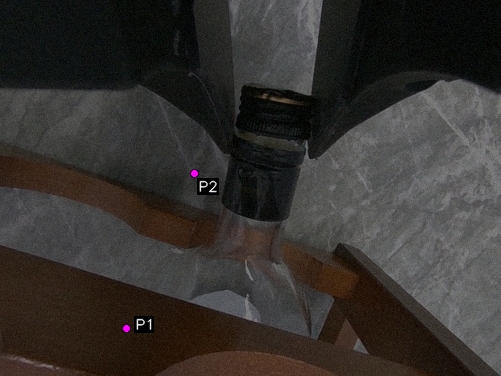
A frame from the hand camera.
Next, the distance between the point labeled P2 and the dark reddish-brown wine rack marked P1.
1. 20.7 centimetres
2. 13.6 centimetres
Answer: 2.
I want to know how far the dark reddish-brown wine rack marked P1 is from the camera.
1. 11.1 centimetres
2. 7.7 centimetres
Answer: 2.
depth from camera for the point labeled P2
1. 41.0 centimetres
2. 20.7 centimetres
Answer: 2.
